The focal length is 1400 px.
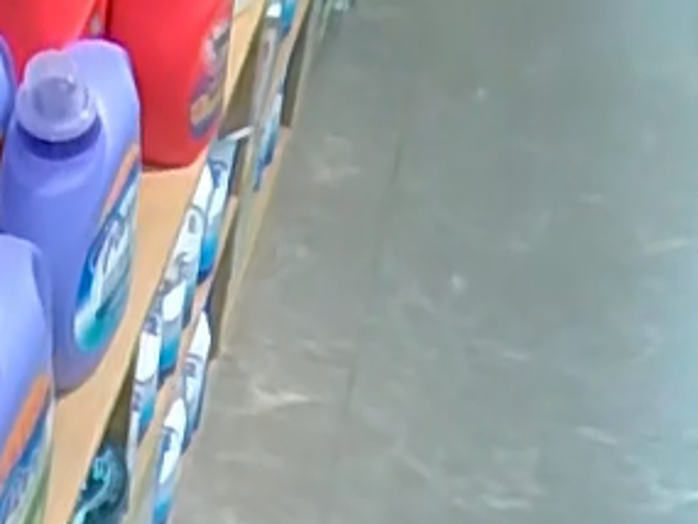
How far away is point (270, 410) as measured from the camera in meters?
2.34

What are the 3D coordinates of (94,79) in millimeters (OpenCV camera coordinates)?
(-191, -137, 1035)

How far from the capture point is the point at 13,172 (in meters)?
1.02

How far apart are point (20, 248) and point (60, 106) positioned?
116mm

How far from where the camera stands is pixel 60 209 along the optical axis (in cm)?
104.6

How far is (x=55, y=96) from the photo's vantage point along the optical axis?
38.47 inches

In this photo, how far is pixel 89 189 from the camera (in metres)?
1.05

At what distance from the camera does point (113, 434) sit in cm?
131.8

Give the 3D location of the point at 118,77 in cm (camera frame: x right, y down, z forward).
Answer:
(-18.3, -14.7, 110.0)

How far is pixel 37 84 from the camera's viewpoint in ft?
3.22

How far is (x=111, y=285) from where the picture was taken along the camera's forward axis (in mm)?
1115

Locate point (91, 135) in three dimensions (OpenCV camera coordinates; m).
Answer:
(-0.193, -0.094, 1.037)

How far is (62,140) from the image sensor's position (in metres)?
1.00
